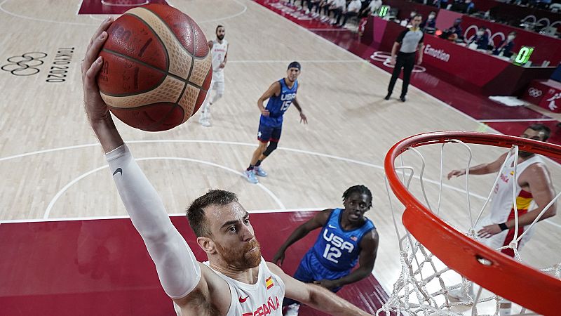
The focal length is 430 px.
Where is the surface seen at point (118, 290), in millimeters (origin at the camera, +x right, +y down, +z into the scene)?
(-1402, 1142, 3746)

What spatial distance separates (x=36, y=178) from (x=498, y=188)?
16.7ft

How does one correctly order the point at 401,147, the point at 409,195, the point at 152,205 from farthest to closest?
the point at 401,147 → the point at 409,195 → the point at 152,205

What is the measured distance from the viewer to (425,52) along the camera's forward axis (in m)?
12.6

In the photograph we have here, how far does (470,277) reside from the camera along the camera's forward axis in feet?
4.91

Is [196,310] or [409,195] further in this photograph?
[409,195]

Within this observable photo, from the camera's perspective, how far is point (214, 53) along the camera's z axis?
6934mm

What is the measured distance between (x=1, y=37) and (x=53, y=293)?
9.78 meters

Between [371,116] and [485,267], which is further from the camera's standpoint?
[371,116]

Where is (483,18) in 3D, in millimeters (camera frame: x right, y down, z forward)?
(6127, -4201, 13086)

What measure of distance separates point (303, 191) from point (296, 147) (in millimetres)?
1332

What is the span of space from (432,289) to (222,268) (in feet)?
9.64

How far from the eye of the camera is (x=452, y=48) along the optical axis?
11.6 meters

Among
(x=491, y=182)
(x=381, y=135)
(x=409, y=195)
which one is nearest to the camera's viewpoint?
(x=409, y=195)

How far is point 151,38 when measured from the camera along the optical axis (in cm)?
150

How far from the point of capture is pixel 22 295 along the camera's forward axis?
3.59m

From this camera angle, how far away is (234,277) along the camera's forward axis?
190 cm

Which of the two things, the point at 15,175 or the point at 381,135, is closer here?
the point at 15,175

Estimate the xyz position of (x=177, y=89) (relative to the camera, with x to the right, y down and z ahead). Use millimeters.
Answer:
(-378, -252, 1596)

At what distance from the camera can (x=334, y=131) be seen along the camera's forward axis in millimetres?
7527

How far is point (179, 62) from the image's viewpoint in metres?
1.58

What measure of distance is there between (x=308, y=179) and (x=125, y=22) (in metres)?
4.59

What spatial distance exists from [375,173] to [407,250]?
3687 millimetres
